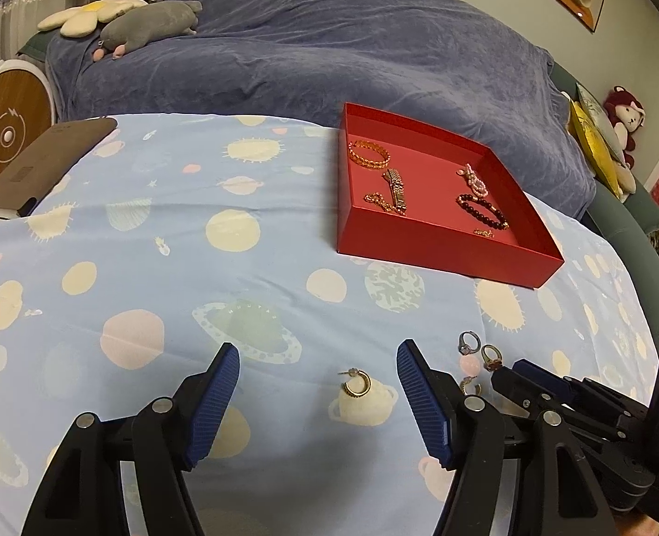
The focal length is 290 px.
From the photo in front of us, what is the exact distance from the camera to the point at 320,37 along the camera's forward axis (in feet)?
2.744

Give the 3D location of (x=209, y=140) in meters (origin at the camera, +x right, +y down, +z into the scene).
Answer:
(-0.143, -0.154, 0.302)

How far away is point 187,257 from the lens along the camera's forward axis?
19.9 cm

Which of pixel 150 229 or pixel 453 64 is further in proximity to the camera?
pixel 453 64

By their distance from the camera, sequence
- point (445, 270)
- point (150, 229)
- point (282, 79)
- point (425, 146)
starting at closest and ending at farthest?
point (150, 229)
point (445, 270)
point (425, 146)
point (282, 79)

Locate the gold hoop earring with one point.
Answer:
(356, 383)

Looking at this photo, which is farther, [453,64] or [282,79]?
[453,64]

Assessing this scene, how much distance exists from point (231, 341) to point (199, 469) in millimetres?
82

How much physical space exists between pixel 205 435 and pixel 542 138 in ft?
4.293

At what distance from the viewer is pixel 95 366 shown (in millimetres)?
130

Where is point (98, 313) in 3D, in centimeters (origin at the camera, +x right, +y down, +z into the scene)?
(-16.1, 3.1, 15.2)

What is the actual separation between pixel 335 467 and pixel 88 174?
14.58 inches

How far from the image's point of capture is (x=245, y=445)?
13.1 centimetres

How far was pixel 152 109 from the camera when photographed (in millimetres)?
660

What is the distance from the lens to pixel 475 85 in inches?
35.75

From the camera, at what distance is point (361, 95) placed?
0.696 metres

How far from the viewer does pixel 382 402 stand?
16.5 cm

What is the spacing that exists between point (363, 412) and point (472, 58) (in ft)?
4.632
